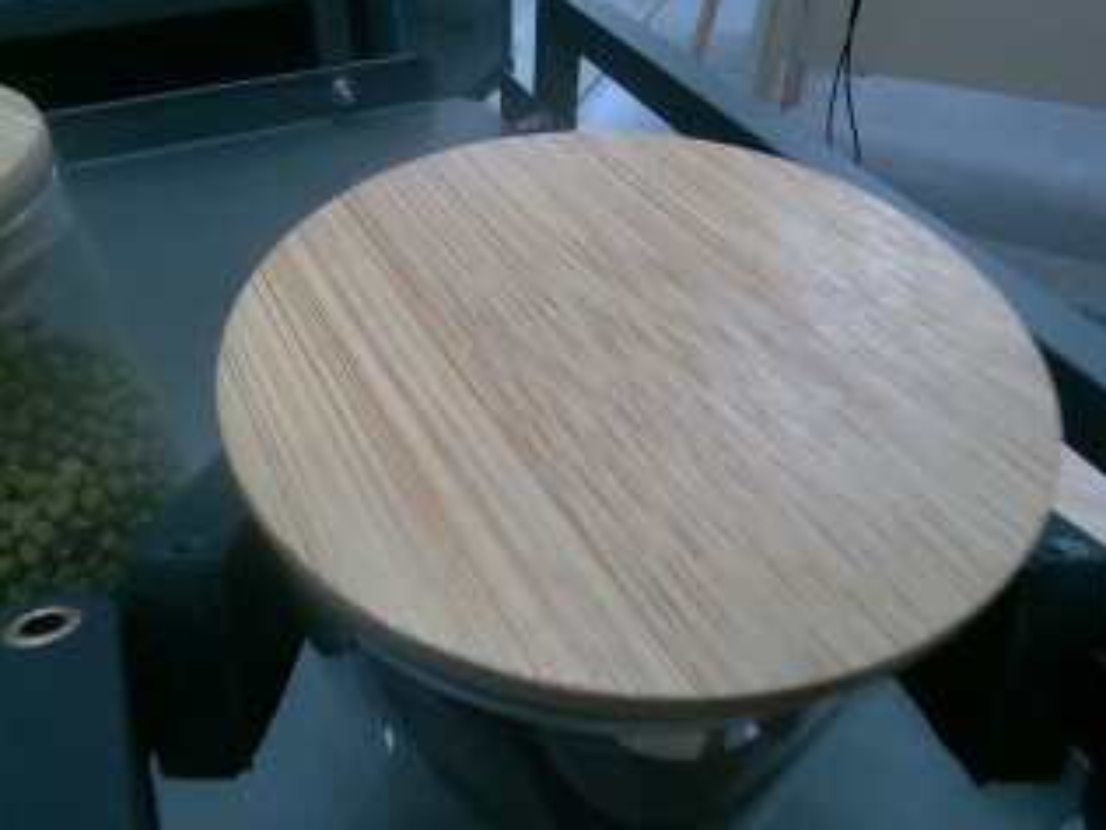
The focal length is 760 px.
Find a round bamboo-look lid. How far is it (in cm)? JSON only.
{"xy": [638, 400], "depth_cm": 5.1}
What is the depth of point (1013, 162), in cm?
184.5
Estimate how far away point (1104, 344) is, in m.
0.112
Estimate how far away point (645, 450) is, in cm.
4.8
